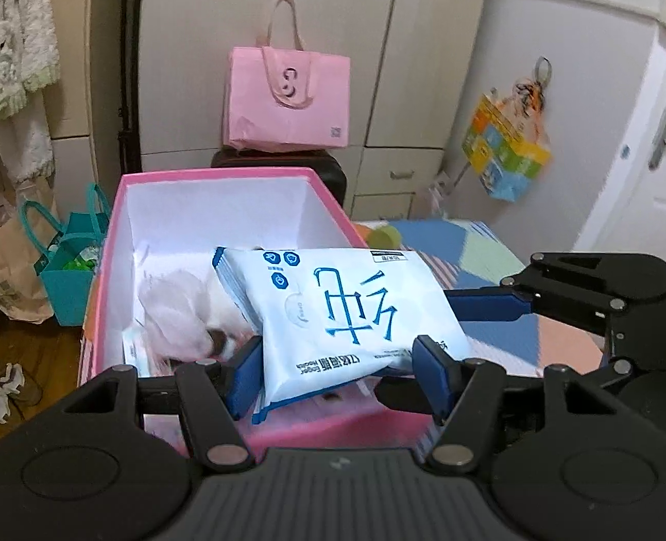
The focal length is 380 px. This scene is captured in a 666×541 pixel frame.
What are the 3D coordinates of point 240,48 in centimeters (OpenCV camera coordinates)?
(-23.2, -54.8, 82.0)

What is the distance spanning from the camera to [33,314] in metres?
0.818

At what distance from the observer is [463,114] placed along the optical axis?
1.223 metres

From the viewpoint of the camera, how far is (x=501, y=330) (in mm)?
415

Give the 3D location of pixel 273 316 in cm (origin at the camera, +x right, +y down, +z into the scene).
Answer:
(-2.3, 1.8, 14.7)

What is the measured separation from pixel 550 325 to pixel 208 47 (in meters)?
0.955

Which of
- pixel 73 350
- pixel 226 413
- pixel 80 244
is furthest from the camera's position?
pixel 73 350

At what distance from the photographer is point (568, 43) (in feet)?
2.450

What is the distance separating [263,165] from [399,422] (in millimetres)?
828

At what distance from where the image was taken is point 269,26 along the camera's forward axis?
0.839m

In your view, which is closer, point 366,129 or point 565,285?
point 565,285

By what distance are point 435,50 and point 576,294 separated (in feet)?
3.796

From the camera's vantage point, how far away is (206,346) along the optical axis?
257 millimetres

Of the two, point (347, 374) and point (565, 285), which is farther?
point (565, 285)

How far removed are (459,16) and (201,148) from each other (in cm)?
90.5

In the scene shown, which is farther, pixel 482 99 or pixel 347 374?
pixel 482 99

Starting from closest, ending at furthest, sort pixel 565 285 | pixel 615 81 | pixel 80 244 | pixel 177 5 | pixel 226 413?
pixel 226 413 → pixel 565 285 → pixel 615 81 → pixel 177 5 → pixel 80 244

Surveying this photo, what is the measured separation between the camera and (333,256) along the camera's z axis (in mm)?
177

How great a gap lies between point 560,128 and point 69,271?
1.278 meters

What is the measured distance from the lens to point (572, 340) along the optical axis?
417mm

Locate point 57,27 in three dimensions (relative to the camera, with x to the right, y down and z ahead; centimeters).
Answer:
(-75.6, -64.8, 68.0)

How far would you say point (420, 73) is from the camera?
1.090m

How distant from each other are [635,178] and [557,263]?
893 mm
